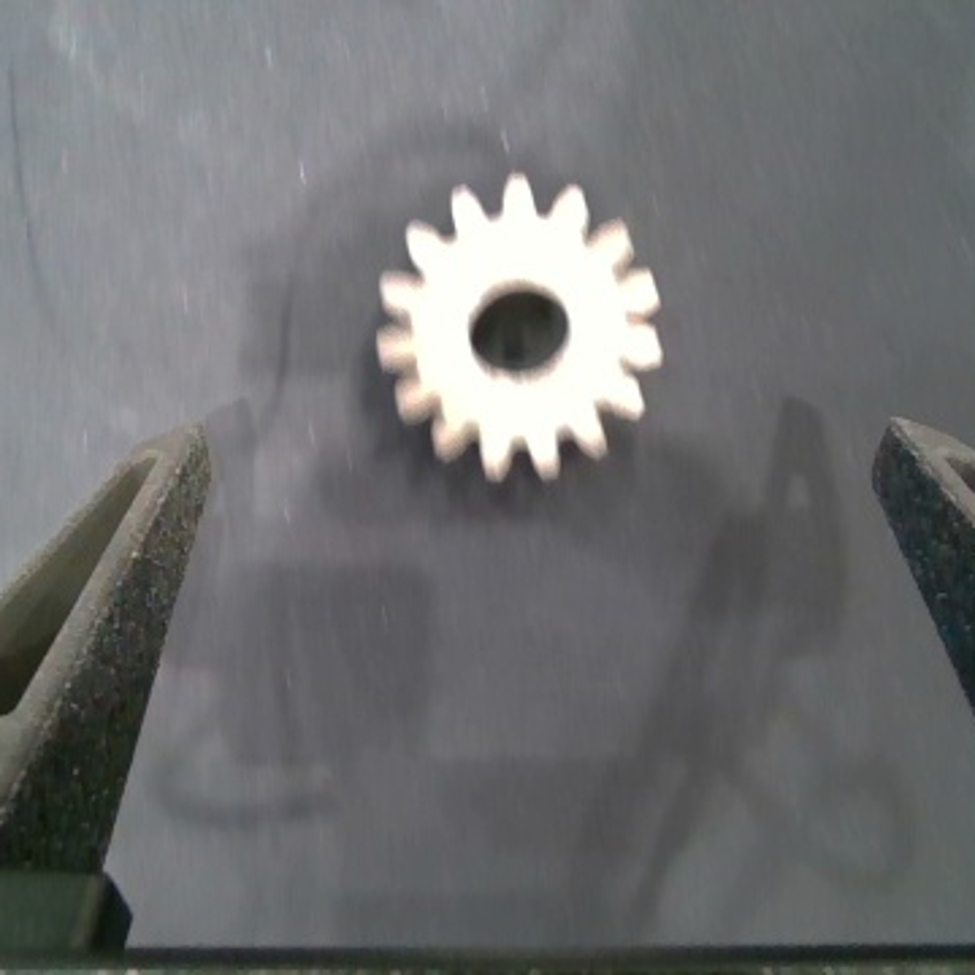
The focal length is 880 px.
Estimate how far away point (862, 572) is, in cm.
16.7
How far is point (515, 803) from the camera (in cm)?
17.9
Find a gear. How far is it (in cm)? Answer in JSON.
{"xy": [518, 255], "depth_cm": 12.7}
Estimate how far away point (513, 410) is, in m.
0.133
